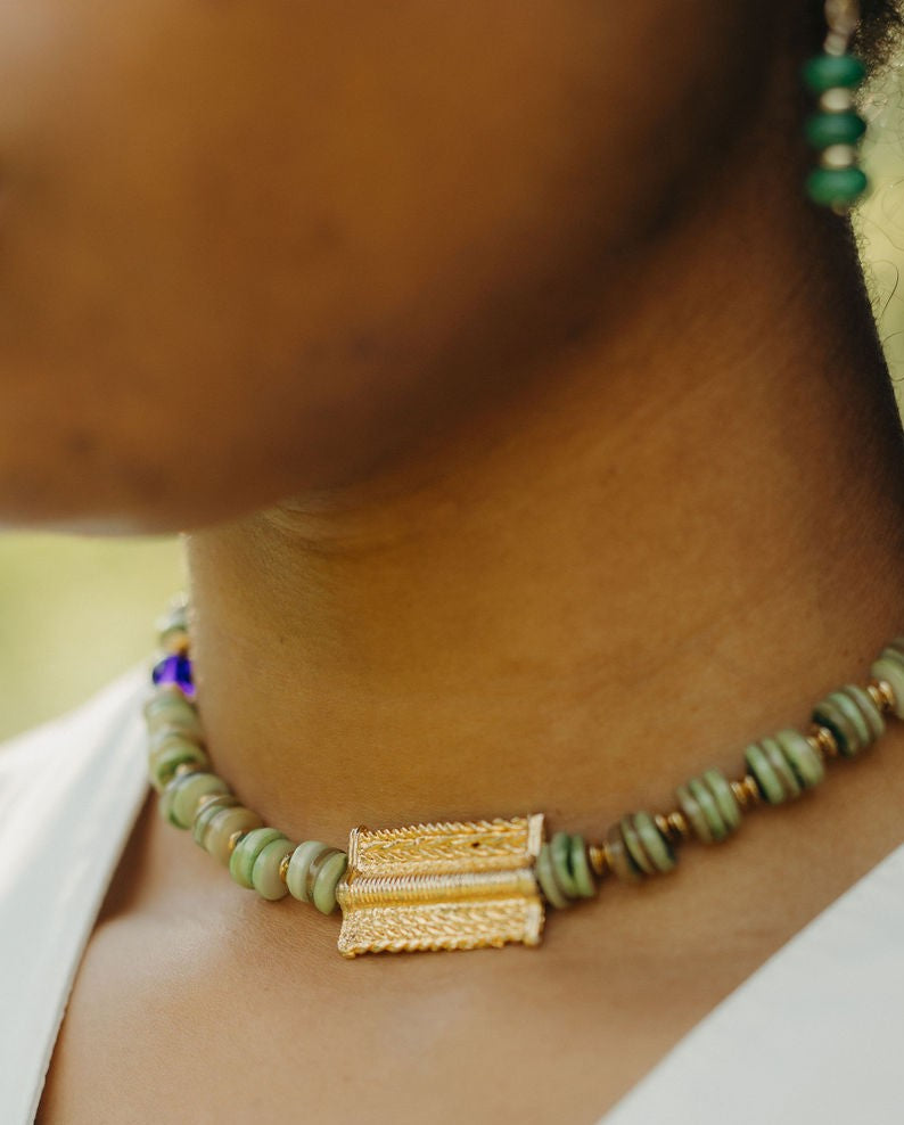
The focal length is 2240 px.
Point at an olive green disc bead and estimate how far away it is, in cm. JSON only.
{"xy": [771, 771], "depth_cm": 35.1}
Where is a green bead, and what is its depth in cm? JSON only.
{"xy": [563, 863], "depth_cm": 35.5}
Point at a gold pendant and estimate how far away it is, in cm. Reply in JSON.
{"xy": [441, 886], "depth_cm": 36.3}
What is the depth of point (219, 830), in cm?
39.9
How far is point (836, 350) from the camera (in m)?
0.368
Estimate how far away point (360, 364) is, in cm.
33.5
